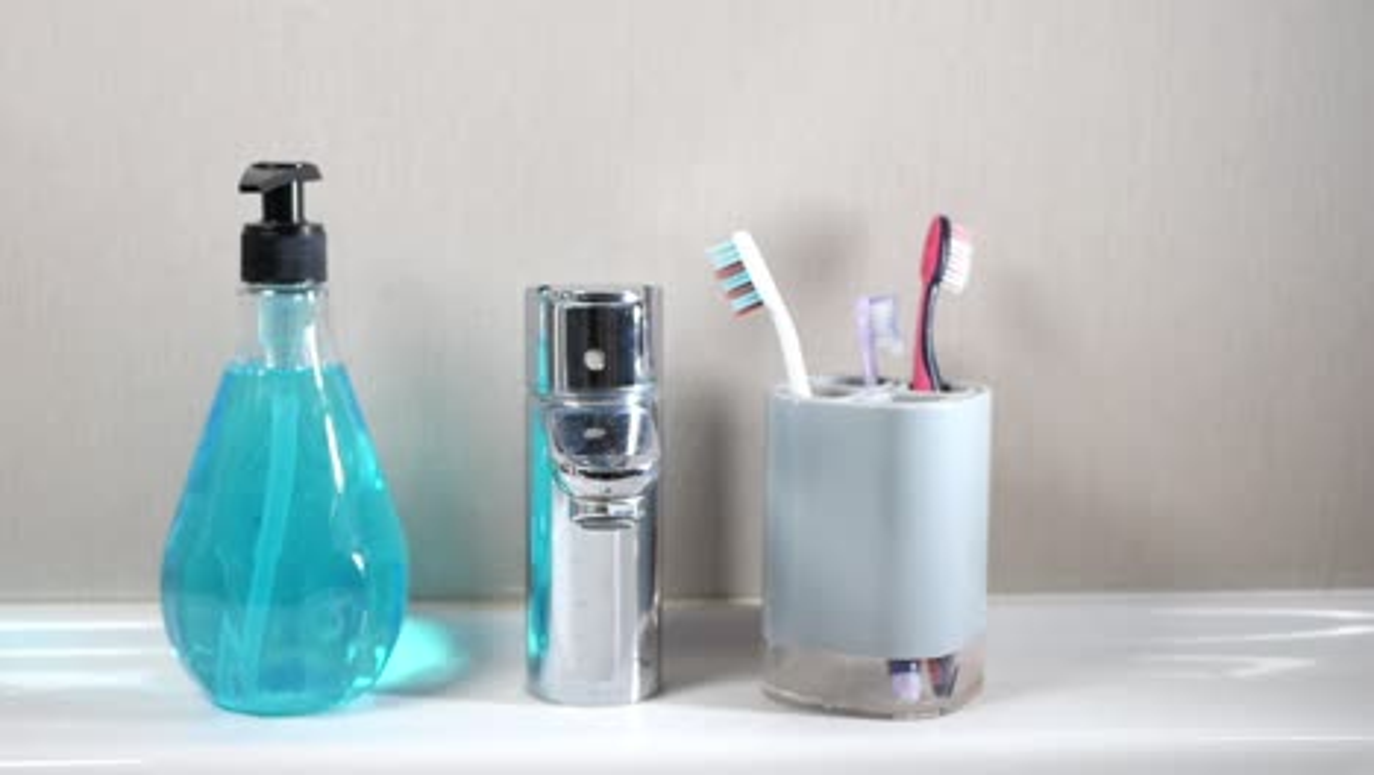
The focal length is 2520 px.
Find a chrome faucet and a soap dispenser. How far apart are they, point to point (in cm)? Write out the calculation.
Chrome faucet: pixel (591, 494), depth ≈ 83.5 cm
Soap dispenser: pixel (286, 494), depth ≈ 83.3 cm
Difference in the image plane ≈ 10.1 cm
Depth difference = 83.5 − 83.3 = 0.2 cm
Straight-line distance = √(difference in the image plane² + depth difference²) = √(10.1² + 0.2²) = 10.1 cm
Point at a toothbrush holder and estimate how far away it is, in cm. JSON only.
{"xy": [876, 547], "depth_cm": 83.3}
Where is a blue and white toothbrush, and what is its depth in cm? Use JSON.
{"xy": [758, 295], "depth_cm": 86.4}
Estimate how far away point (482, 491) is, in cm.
92.1
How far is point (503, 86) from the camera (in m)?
0.90
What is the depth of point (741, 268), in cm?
86.3
